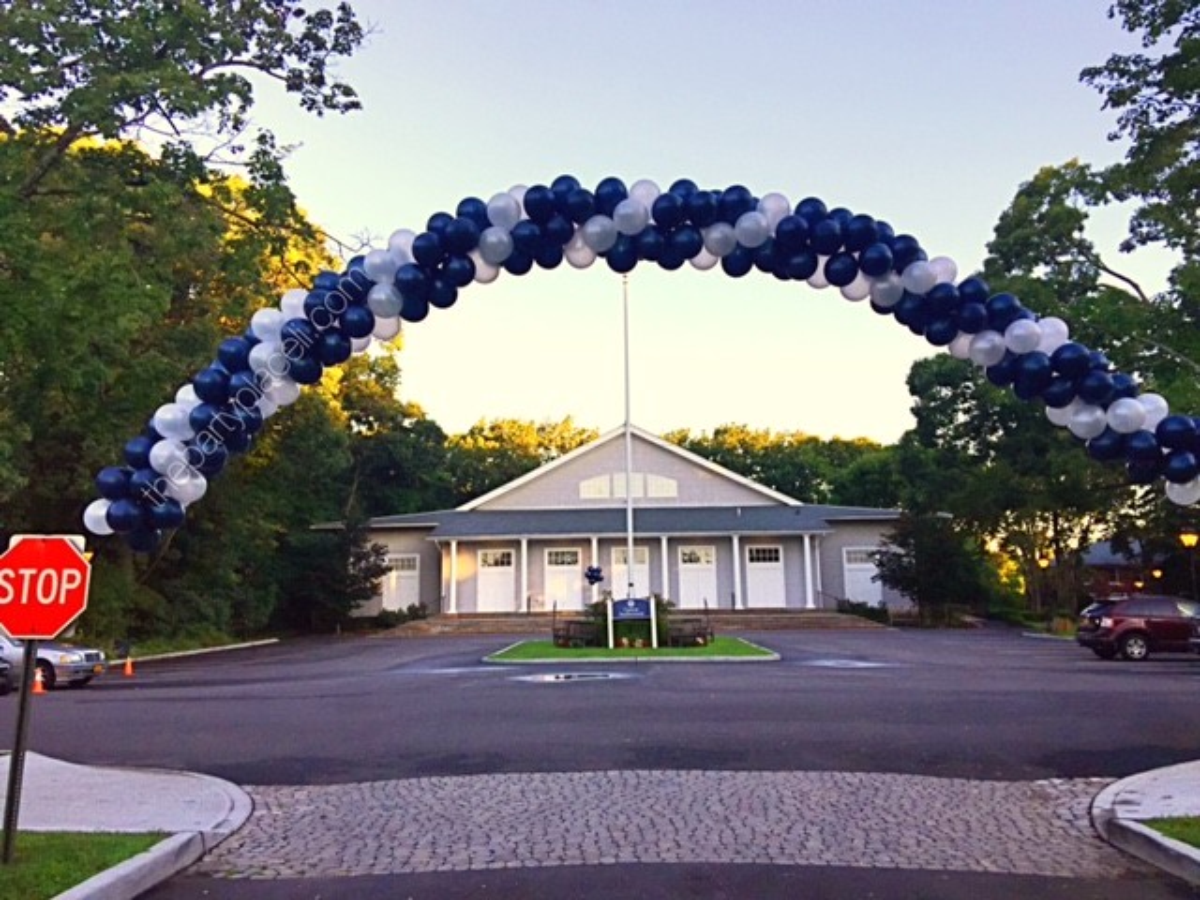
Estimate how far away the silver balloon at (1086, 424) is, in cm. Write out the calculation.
Edges: (1066, 422), (1106, 422)
Physical size ≈ 31.3 cm
Size in the image = 1106 - 1066 = 40 px
Focal length ≈ 1050 px
Depth = focal length × physical size / size in the image = 1050 × 31.3 / 40 = 821.6 cm
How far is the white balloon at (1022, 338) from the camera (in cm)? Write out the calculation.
Edges: (1003, 336), (1042, 336)
Physical size ≈ 29.5 cm
Size in the image = 1042 - 1003 = 39 px
Depth = focal length × physical size / size in the image = 1050 × 29.5 / 39 = 794.2 cm
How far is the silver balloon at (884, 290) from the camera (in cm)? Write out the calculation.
Edges: (888, 273), (888, 309)
Physical size ≈ 29.1 cm
Size in the image = 309 - 273 = 36 px
Depth = focal length × physical size / size in the image = 1050 × 29.1 / 36 = 848.8 cm
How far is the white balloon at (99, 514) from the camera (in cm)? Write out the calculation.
Edges: (100, 498), (100, 536)
Physical size ≈ 29.8 cm
Size in the image = 536 - 498 = 38 px
Depth = focal length × physical size / size in the image = 1050 × 29.8 / 38 = 823.4 cm
